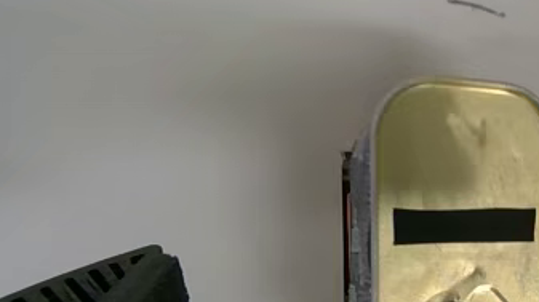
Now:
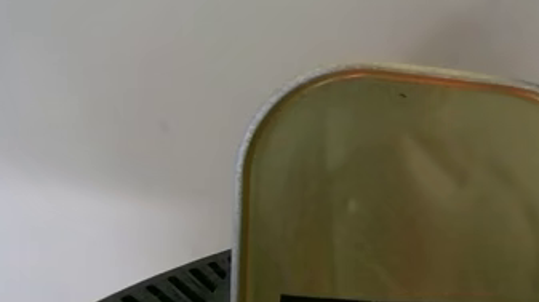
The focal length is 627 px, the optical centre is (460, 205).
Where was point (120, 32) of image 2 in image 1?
[205, 79]
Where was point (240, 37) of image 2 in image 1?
[296, 83]
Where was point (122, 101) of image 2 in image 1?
[205, 130]
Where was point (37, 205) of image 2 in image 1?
[130, 215]
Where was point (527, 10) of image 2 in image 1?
[485, 66]
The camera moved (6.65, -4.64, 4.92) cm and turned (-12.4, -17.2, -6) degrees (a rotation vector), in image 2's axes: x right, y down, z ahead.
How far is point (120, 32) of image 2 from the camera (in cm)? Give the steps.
Match in image 1: (205, 79)
Lens distortion: small
With the camera's turn undone = (205, 79) rotated by (12.4, 17.2, 6) degrees = (417, -74)
Disparity in x = 417 − 120 = 297 px
Pixels from centre = 417 − 460 = -43 px
Depth = (focal length × move right − pixels from centre × move ahead) ÷ disparity = (627 × 6.65 − (-43) × 4.92) ÷ 297 = (4169.55 − (-211.56)) ÷ 297 = 4381.11 ÷ 297 = 14.8 cm
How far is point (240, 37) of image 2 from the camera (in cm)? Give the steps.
Match in image 1: (296, 83)
Lens distortion: small
With the camera's turn undone = (296, 83) rotated by (12.4, 17.2, 6) degrees = (505, -69)
Disparity in x = 505 − 240 = 265 px
Pixels from centre = 505 − 460 = 45 px
Depth = (focal length × move right − pixels from centre × move ahead) ÷ disparity = (627 × 6.65 − 45 × 4.92) ÷ 265 = (4169.55 − 221.4) ÷ 265 = 3948.15 ÷ 265 = 14.9 cm
